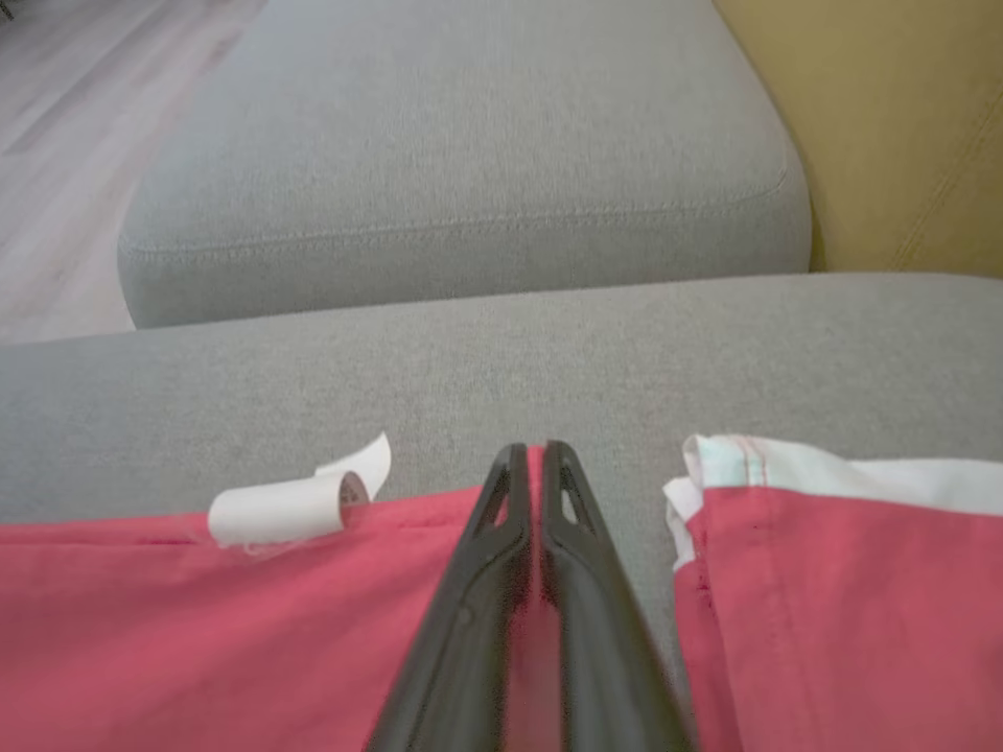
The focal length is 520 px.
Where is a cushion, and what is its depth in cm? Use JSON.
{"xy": [427, 149], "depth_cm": 37.1}
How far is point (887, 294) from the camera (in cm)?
26.5
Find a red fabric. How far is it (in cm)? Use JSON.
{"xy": [901, 628], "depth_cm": 11.8}
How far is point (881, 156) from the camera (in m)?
0.336
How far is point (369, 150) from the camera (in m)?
0.375
